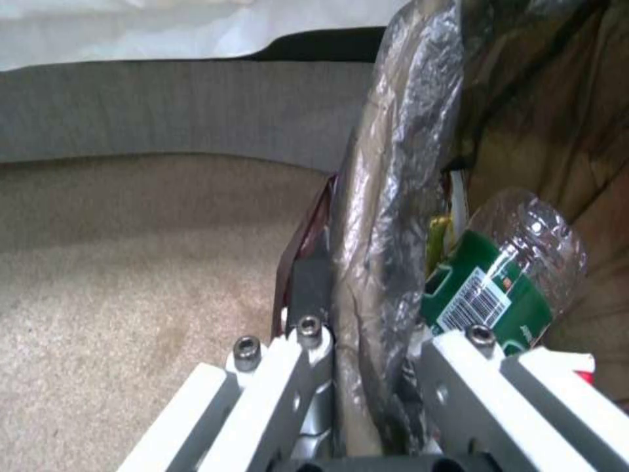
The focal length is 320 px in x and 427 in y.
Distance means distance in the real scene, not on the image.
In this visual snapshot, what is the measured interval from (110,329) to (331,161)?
368 millimetres

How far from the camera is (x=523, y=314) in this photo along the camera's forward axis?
152mm

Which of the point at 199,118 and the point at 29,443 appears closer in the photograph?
the point at 29,443

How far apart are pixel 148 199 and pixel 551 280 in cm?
52.8

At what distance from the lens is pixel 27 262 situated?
439 mm

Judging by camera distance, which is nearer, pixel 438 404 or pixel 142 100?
pixel 438 404

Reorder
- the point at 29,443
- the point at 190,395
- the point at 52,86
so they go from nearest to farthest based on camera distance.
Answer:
the point at 190,395, the point at 29,443, the point at 52,86

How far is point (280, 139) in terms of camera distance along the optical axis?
0.510 metres

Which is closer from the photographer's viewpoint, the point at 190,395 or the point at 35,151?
the point at 190,395

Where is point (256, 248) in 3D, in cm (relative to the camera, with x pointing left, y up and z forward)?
(8.7, -1.1, 48.4)

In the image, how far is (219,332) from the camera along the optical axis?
420 mm

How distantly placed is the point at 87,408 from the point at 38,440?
0.047 metres

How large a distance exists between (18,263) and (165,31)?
36.3 cm

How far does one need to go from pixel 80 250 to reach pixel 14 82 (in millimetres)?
188

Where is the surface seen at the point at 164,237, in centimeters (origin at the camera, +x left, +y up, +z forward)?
(22.7, 0.1, 48.1)

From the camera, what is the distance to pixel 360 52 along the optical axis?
14.79 inches

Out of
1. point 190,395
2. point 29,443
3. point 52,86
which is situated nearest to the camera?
point 190,395

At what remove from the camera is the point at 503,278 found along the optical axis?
0.506ft

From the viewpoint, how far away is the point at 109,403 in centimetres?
36.9

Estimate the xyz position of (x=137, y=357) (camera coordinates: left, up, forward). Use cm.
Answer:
(22.2, -11.2, 39.7)

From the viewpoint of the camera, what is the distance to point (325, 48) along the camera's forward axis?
370 mm

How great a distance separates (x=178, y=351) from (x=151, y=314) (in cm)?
5.9

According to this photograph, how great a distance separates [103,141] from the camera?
51.5 cm
